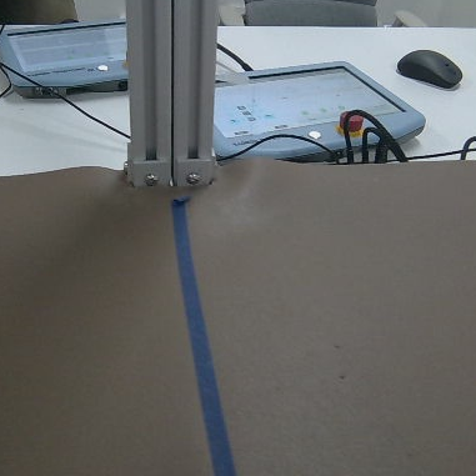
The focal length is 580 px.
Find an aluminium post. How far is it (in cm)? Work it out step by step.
Position in the image: (169, 26)
Edge pixels: (128, 32), (216, 32)
Size in pixels = 216 - 128 = 88 px
Physical size ≈ 6.2 cm
Depth = focal length × physical size / size in pixels = 580 × 6.2 / 88 = 40.9 cm
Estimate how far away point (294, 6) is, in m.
1.613
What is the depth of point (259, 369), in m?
0.318
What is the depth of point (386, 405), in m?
0.303
